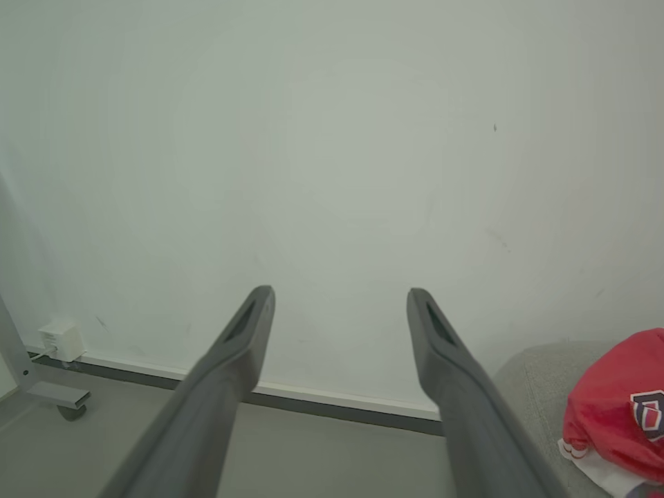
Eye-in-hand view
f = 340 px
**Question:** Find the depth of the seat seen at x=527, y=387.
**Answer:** around 369 millimetres

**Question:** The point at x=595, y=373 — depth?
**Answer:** around 284 millimetres

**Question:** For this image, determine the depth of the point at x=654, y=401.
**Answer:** around 233 millimetres

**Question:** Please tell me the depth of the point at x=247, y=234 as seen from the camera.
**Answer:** around 656 millimetres

